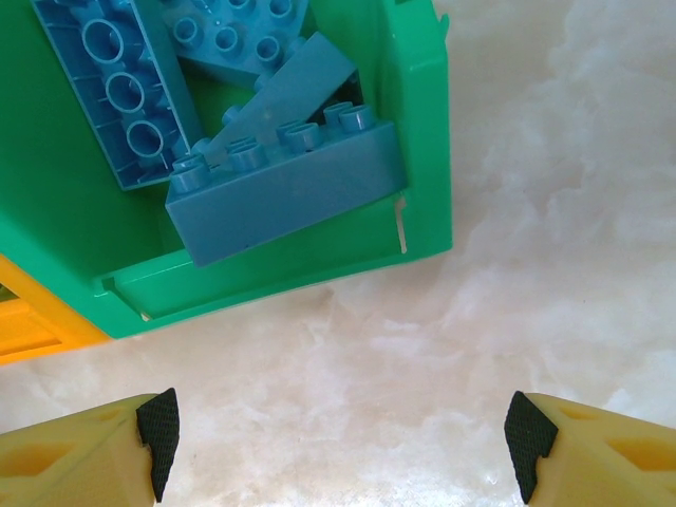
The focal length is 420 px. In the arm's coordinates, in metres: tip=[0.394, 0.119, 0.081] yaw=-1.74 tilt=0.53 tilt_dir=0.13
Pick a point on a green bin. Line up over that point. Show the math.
Green bin: pixel (424, 157)
Spot straight below the gripper: (370, 357)
Gap right in the picture ≈ 0.019 m
Gap up in the picture ≈ 0.061 m
Picture right, in the arm's axes = (cos(yaw), sin(yaw)) = (cos(-1.74), sin(-1.74)) = (-0.168, -0.986)
Picture up, in the arm's axes = (-sin(yaw), cos(yaw)) = (0.986, -0.168)
Move = gap right · picture right + gap up · picture up = 0.019 · (-0.168, -0.986) + 0.061 · (0.986, -0.168) = (0.057, -0.029) m
Goal = tip + move = (0.394, 0.119) + (0.057, -0.029) = (0.451, 0.090) m
Distance to move = √(0.057² + (-0.029)²) = 0.064 m
Lined up before the move (within 0.02 m)? 0.064 ≥ 0.02, so no
